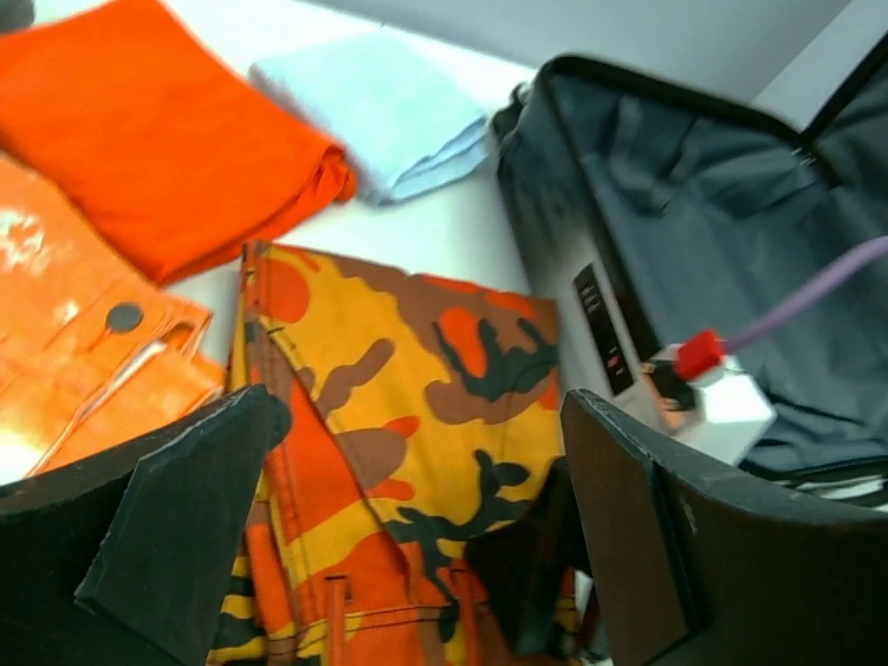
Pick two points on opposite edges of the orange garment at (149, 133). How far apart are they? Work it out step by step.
True size ≈ 23.6 cm
Endpoints: (27, 31), (273, 236)
Size in the image = sqrt((273 - 27)^2 + (236 - 31)^2) = 320 px
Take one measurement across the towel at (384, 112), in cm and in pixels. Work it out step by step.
True size ≈ 17.9 cm
Endpoints: (320, 44), (449, 182)
Size in the image = sqrt((449 - 320)^2 + (182 - 44)^2) = 189 px
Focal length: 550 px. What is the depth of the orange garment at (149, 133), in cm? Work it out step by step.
Distance = focal length * true size / size in the image = 550 * 23.6 / 320 = 40.6 cm
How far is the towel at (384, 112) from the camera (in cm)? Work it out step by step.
Distance = focal length * true size / size in the image = 550 * 17.9 / 189 = 52.1 cm
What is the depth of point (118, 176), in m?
0.367
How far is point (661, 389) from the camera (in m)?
0.245
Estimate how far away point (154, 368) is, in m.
0.296
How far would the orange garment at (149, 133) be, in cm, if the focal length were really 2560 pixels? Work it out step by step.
Distance = focal length * true size / size in the image = 2560 * 23.6 / 320 = 188.8 cm
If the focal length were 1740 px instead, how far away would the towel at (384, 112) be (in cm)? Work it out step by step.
Distance = focal length * true size / size in the image = 1740 * 17.9 / 189 = 164.8 cm
